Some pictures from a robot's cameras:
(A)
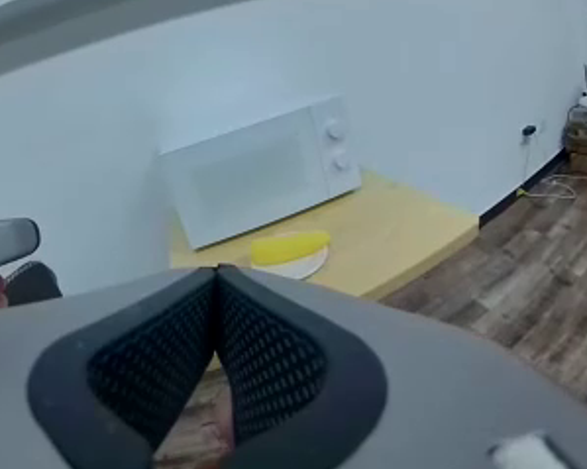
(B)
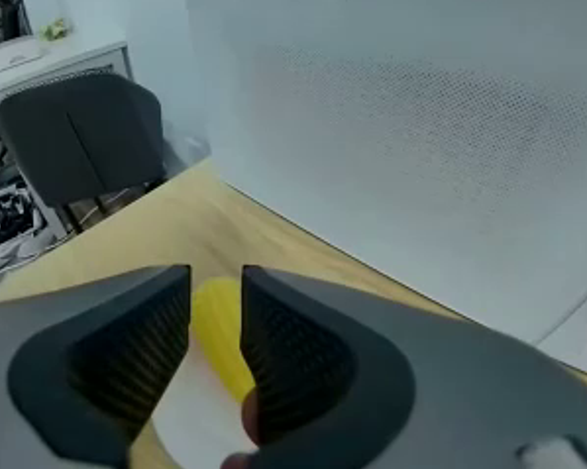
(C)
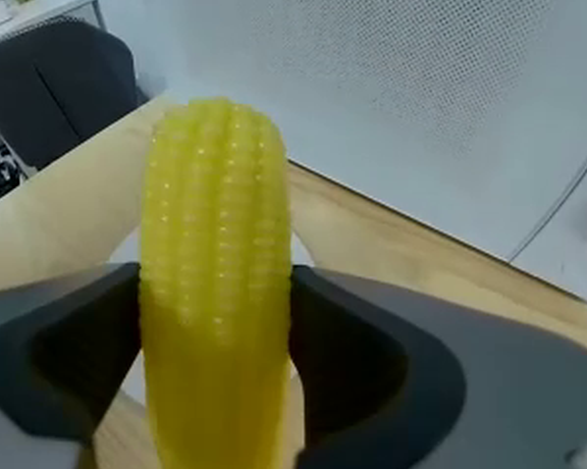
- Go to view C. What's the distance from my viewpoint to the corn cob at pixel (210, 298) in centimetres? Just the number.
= 8.3
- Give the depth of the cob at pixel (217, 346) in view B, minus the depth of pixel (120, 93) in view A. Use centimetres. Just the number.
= -51.1
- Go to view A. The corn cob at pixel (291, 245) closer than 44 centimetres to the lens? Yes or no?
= no
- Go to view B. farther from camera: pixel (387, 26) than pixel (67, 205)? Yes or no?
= no
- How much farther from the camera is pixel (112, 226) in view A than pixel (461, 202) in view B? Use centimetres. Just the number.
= 72.9
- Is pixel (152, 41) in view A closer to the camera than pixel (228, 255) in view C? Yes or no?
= no
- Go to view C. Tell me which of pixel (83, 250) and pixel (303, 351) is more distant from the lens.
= pixel (83, 250)
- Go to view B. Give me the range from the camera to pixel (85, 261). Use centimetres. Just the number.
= 27.9
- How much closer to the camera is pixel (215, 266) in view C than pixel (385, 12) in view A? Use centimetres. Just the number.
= 85.6
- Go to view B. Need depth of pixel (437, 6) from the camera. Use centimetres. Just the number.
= 11.6
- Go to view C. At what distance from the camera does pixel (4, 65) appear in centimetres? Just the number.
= 36.7
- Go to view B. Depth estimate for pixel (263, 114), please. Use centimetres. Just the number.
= 23.8
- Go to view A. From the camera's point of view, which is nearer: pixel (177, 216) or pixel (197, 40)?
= pixel (197, 40)
